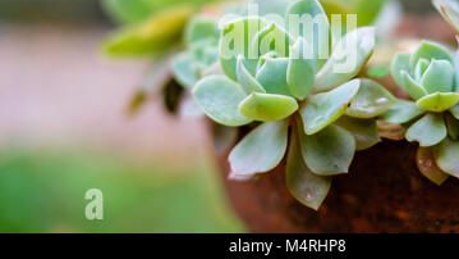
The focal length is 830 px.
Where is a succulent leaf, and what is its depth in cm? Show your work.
Position in the image: (304, 178)
Endpoints: (292, 131), (317, 208)
Size in the image = √((317 - 292)² + (208 - 131)²) = 81 px
Physical size ≈ 3.3 cm
Depth = focal length · physical size / size in the image = 830 · 3.3 / 81 = 33.8 cm
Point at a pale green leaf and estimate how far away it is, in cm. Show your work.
Position in the image: (267, 107)
Endpoints: (239, 107), (297, 105)
Size in the image = √((297 - 239)² + (107 - 105)²) = 58 px
Physical size ≈ 2.3 cm
Depth = focal length · physical size / size in the image = 830 · 2.3 / 58 = 32.9 cm
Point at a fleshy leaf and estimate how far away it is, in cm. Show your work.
Position in the image: (148, 33)
Endpoints: (105, 51), (192, 13)
Size in the image = √((192 - 105)² + (51 - 13)²) = 95 px
Physical size ≈ 5.4 cm
Depth = focal length · physical size / size in the image = 830 · 5.4 / 95 = 47.2 cm
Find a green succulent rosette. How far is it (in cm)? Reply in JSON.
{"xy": [293, 94], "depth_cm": 33.4}
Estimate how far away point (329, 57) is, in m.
0.35
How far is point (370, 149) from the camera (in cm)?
34.9
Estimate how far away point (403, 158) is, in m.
0.34
